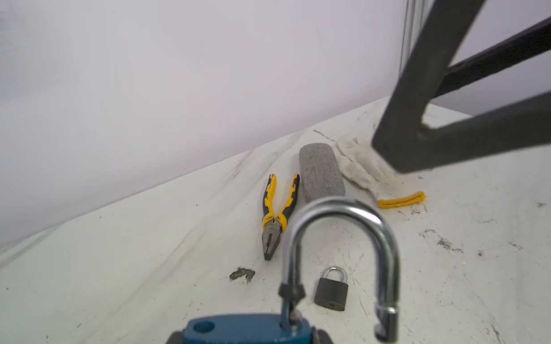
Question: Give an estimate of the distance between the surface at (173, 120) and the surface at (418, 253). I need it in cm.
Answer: 44.6 cm

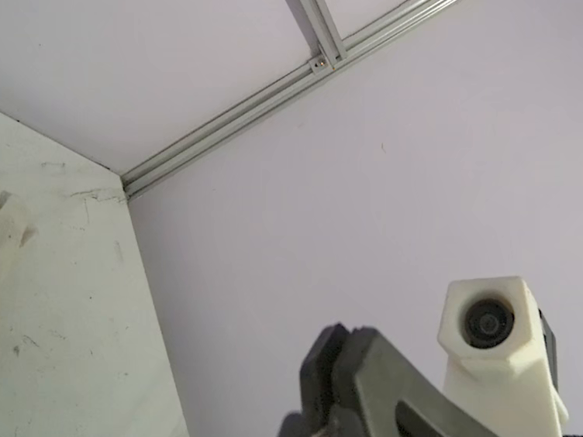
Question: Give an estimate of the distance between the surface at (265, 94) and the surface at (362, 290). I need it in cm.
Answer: 32.5 cm

